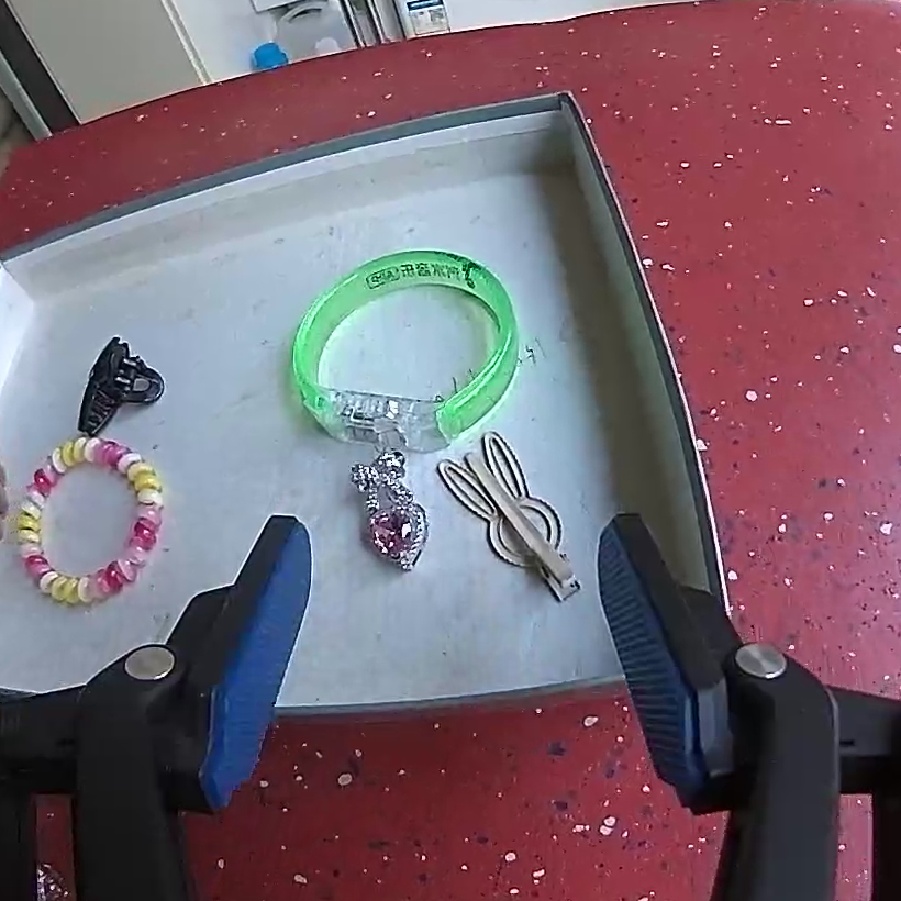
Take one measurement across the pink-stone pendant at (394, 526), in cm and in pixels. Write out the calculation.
Physical size ≈ 3.3 cm
Edge pixels: (371, 462), (411, 570)
Size in pixels = √((411 - 371)² + (570 - 462)²) = 115 px
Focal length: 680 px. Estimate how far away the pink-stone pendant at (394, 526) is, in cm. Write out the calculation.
Distance = focal length · physical size / size in pixels = 680 · 3.3 / 115 = 19.5 cm
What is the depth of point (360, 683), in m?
0.170
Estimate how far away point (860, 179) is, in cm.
23.8
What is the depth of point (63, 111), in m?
0.965
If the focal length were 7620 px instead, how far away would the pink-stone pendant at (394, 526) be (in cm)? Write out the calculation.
Distance = focal length · physical size / size in pixels = 7620 · 3.3 / 115 = 218.7 cm
